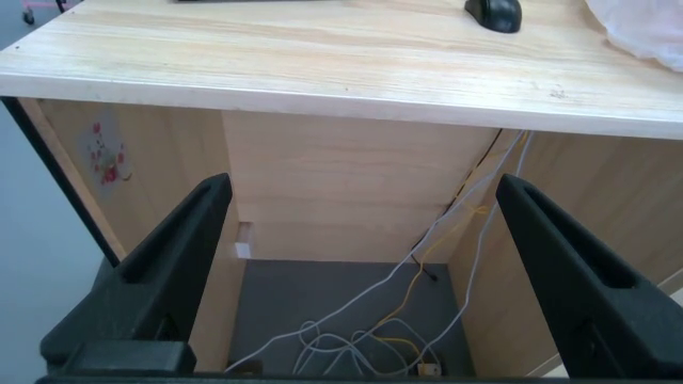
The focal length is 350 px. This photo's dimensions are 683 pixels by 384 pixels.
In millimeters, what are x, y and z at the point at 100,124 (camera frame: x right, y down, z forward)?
(-242, -77, 364)

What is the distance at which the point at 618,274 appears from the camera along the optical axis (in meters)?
0.088

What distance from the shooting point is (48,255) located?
112.5cm

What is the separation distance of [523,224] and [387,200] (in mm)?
912

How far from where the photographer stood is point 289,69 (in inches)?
12.70

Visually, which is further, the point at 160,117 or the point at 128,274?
the point at 160,117

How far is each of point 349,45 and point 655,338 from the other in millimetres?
348

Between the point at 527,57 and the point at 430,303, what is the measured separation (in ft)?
3.115

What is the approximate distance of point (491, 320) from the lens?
983mm

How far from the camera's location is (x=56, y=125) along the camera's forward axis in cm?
30.6

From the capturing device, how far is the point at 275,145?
2.861 ft

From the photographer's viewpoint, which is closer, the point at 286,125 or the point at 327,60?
the point at 327,60

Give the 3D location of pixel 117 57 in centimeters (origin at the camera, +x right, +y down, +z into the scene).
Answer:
(-19.5, -12.7, 31.5)

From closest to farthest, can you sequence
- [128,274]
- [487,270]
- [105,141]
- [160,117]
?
[128,274], [105,141], [160,117], [487,270]

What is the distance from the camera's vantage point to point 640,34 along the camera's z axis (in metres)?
0.376

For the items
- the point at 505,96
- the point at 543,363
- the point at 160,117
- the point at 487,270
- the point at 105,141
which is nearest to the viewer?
the point at 505,96

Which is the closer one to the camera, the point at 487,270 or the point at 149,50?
the point at 149,50

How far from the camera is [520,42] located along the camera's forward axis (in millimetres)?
387

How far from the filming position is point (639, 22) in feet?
1.223

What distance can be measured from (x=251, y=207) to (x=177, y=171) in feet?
1.578

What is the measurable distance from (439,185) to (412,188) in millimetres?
74

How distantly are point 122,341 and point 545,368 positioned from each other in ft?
3.031

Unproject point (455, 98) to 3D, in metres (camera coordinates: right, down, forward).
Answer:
(0.104, -0.088, 0.310)
